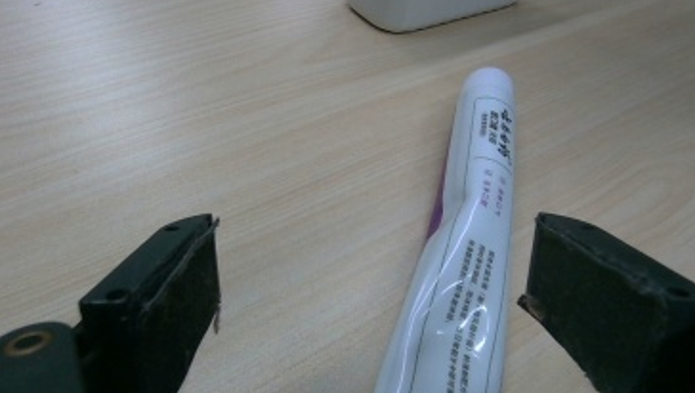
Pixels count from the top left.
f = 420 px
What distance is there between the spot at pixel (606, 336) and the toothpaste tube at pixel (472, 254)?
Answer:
7.1 centimeters
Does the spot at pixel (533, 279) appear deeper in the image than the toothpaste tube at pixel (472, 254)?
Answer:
no
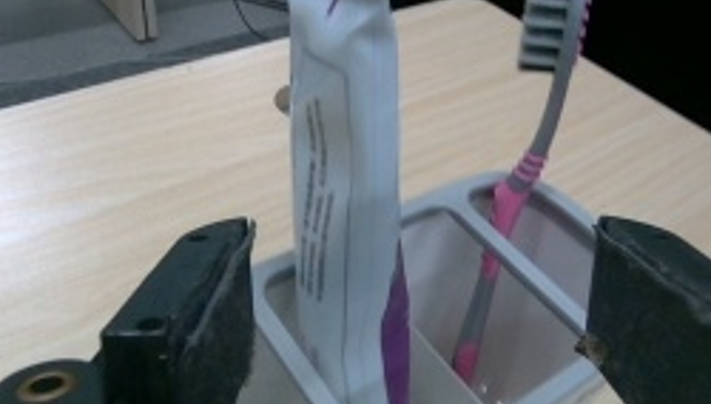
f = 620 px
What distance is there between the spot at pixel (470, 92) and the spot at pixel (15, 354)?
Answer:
35.2 centimeters
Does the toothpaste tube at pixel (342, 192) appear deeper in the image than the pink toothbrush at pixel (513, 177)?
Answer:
no
